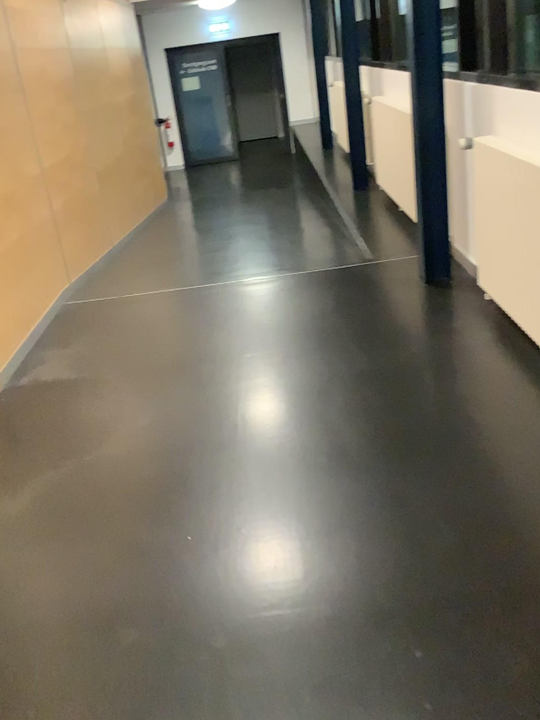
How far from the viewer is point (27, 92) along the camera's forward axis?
16.1 feet

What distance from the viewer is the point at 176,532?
96.9 inches

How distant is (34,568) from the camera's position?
237 cm

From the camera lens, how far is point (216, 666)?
74.4 inches

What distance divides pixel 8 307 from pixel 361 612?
2.81m

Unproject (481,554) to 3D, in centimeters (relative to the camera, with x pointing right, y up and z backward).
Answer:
(59, -54, -215)

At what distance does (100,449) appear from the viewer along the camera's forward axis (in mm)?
3051

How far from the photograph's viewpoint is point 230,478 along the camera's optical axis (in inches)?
107

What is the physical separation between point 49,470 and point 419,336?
5.94 feet

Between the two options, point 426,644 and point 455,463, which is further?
point 455,463

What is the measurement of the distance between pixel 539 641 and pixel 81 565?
1.32 m

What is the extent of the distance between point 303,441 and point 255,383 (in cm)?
60

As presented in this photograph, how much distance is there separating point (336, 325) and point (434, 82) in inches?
53.3

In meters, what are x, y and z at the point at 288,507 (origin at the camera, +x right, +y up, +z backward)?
(0.06, -0.47, -2.50)

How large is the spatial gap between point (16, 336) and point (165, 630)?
2529 mm

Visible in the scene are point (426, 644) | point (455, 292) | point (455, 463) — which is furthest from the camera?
point (455, 292)

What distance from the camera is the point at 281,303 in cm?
440

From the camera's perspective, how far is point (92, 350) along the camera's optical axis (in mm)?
4081

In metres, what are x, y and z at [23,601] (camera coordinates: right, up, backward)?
(-0.71, -0.69, -2.23)

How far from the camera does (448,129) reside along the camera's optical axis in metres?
4.26

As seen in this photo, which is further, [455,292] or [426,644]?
[455,292]

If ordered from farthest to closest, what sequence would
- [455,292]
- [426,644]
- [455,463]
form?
[455,292]
[455,463]
[426,644]
